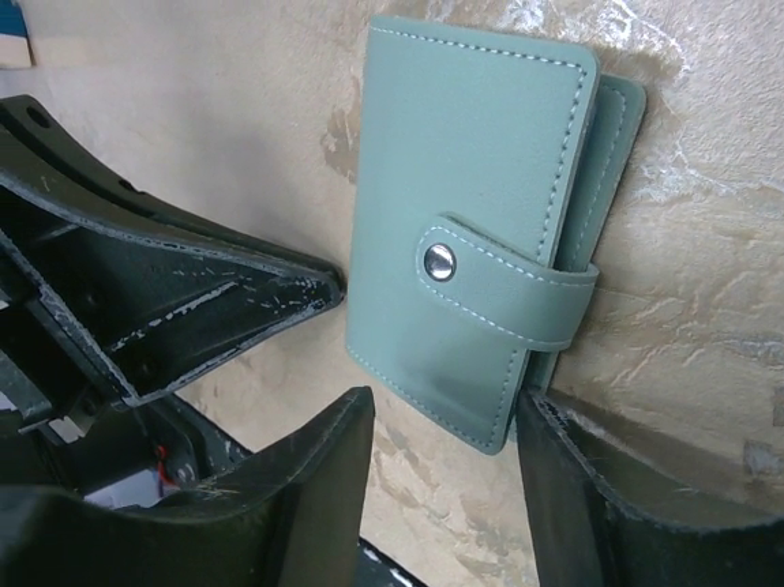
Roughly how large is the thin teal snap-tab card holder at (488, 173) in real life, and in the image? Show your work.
Actual size ≈ 10.3 cm
Edges: (451, 430), (511, 36)
Apparent size = √((511 - 451)² + (430 - 36)²) = 399 px
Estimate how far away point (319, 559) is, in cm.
8.8
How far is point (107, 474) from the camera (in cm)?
40.5
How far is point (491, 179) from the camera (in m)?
0.121
